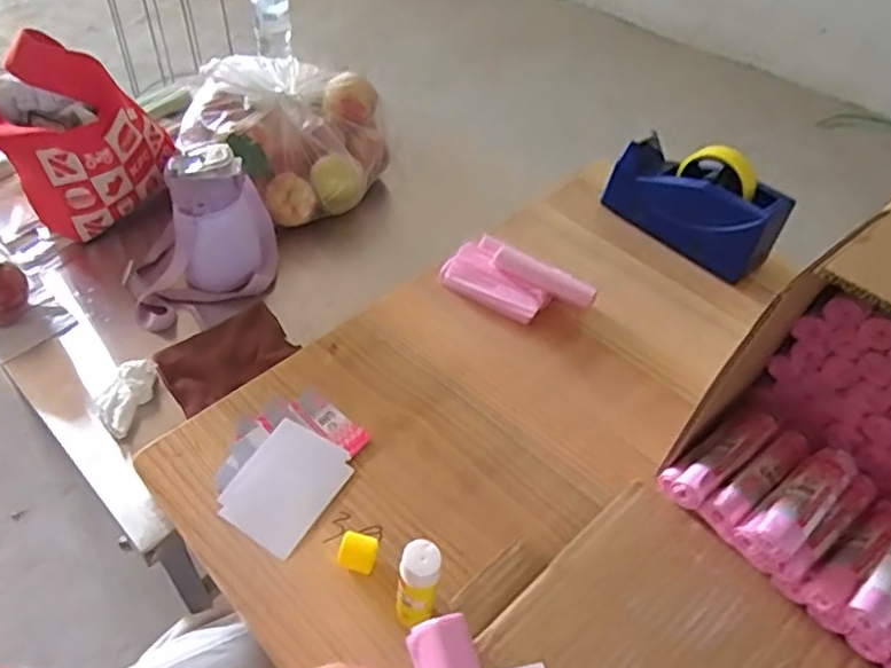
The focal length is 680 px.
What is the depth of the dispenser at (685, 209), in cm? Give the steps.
Edge pixels: (619, 156), (772, 249)
Real size ≈ 21.7 cm
Size in pixels = √((772 − 619)² + (249 − 156)²) = 179 px
Distance = focal length × real size ÷ size in pixels = 680 × 21.7 ÷ 179 = 82.4 cm
